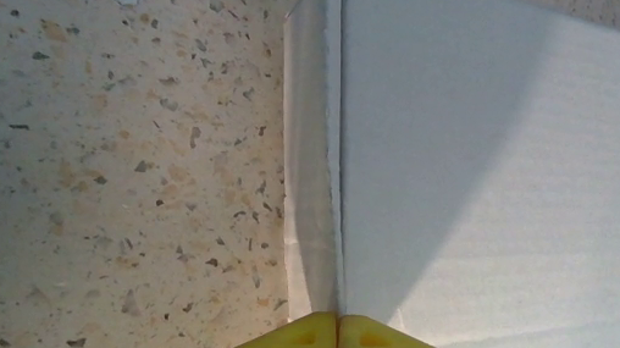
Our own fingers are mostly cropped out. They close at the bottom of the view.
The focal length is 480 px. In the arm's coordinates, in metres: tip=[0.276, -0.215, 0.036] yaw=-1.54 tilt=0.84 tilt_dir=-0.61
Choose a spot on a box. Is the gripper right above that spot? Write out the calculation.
Box: at (503, 163)
Where the gripper would land: (275, 325)
Gap right in the image ≈ 0.044 m
Gap up in the image ≈ 0.040 m
Image right, in the arm's axes = (cos(yaw), sin(yaw)) = (cos(-1.54), sin(-1.54)) = (0.031, -1.000)
Image up, in the arm's axes = (-sin(yaw), cos(yaw)) = (1.000, 0.031)
Move = gap right · image right + gap up · image up = 0.044 · (0.031, -1.000) + 0.040 · (1.000, 0.031) = (0.041, -0.043) m
Goal = tip + move = (0.276, -0.215) + (0.041, -0.043) = (0.317, -0.258) m
Length of the move = √(0.041² + (-0.043)²) = 0.059 m
Lined up (within 0.02 m)? 0.059 ≥ 0.02, so no
